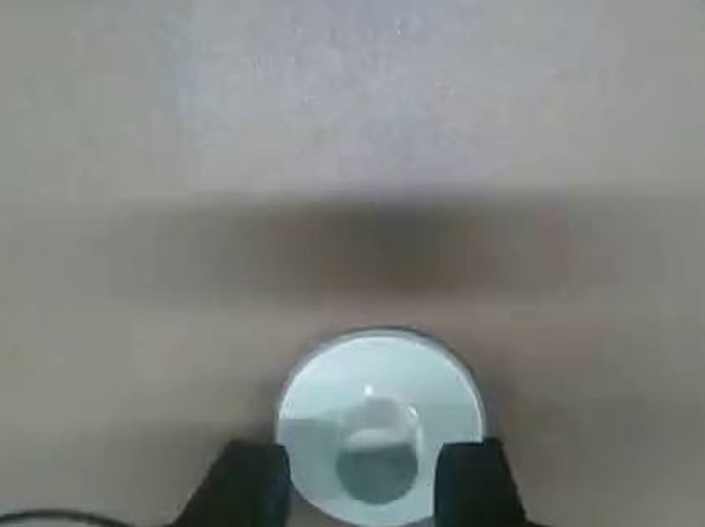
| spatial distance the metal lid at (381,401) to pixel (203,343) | 0.06 metres |
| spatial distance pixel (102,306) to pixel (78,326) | 0.01 metres |
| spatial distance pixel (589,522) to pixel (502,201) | 0.10 metres |
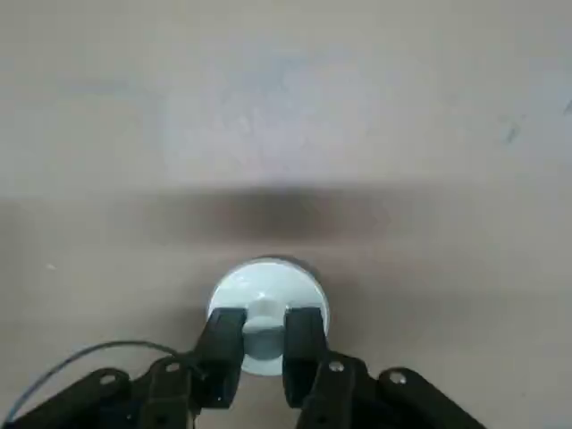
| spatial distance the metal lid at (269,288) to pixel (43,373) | 0.15 metres |
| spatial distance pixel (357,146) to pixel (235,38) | 0.08 metres |
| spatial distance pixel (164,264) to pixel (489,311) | 0.18 metres |
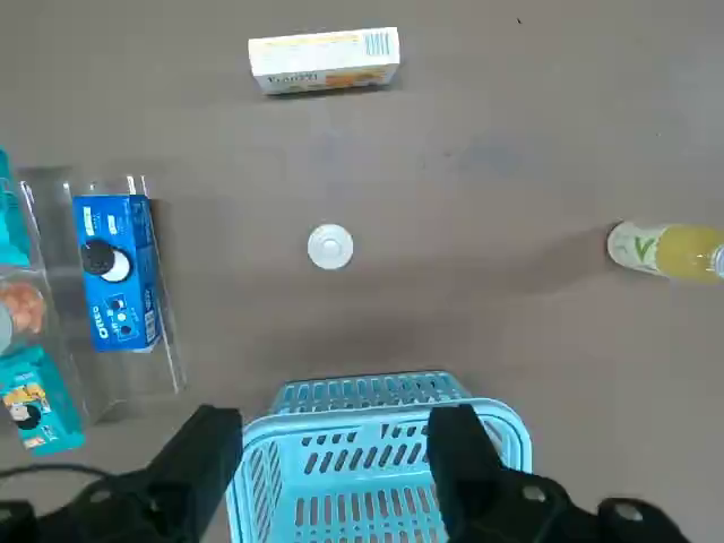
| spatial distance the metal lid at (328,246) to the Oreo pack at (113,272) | 0.25 metres |
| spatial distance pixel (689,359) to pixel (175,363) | 0.75 metres |
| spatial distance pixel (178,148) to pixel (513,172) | 0.43 metres |
